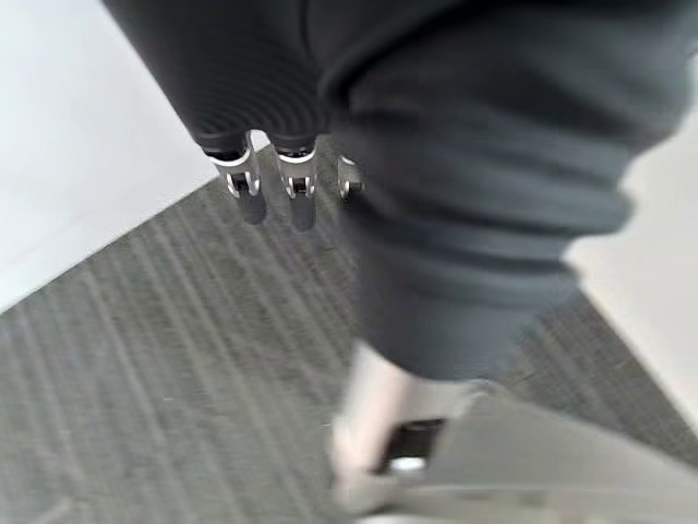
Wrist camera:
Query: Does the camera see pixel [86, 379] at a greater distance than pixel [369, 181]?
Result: yes
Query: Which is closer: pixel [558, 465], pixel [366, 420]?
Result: Pretty sure it's pixel [366, 420].
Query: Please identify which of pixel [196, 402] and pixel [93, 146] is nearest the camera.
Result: I'd say pixel [93, 146].
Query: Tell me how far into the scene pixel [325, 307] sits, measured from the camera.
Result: That's 63.1 cm.
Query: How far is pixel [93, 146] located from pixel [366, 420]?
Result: I'd say 61.7 cm.
